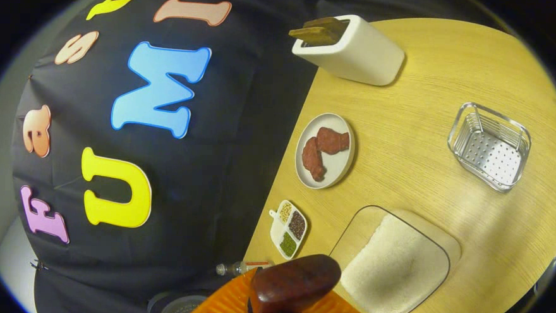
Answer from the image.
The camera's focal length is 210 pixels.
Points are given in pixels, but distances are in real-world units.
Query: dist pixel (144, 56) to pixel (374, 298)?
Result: Around 99.4 cm.
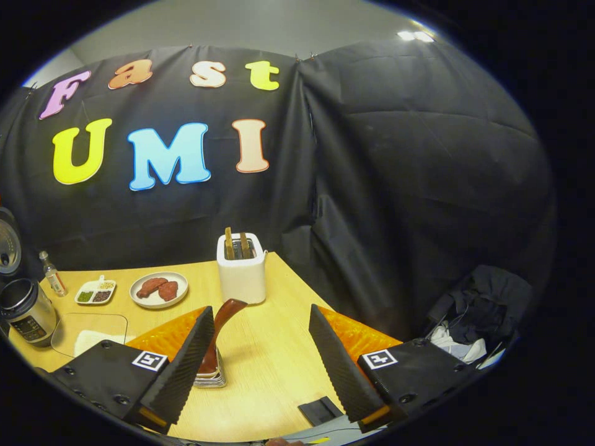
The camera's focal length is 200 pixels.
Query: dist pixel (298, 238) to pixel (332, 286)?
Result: Around 35.4 cm.
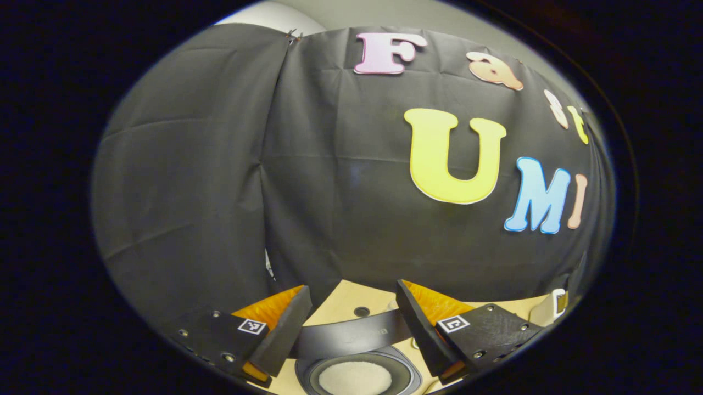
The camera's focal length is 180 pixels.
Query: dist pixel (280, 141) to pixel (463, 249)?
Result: Around 80.8 cm.
